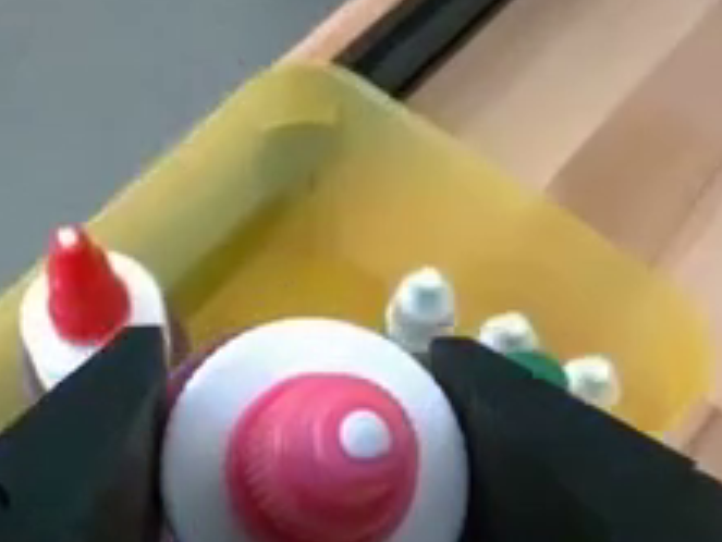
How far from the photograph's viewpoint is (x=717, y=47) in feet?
1.21

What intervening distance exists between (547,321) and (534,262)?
1.7cm

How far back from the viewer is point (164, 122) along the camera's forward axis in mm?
1374

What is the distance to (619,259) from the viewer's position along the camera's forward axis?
0.25m

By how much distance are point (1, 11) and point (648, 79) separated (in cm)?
130.8

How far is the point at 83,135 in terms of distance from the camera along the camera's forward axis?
1.36 metres

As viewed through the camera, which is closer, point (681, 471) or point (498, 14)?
point (681, 471)

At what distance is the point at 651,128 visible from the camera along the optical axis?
35.0 cm

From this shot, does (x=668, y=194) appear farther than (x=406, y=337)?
Yes

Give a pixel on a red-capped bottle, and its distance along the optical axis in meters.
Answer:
(80, 302), 0.182 meters

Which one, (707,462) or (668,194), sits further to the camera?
(668,194)

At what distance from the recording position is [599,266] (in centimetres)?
25.2

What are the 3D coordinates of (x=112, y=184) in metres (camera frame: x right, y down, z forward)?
(-0.318, -0.110, 1.316)

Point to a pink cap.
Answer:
(315,475)

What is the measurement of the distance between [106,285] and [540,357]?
9.7 centimetres

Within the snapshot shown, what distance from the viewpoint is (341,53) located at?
335 millimetres

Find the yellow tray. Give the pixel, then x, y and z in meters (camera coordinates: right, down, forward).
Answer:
[625,321], at (0.059, 0.011, 0.253)

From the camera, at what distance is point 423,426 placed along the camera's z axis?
93 mm

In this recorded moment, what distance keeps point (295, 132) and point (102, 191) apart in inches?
42.31

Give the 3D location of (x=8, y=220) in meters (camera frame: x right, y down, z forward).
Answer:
(-0.443, -0.063, 1.278)
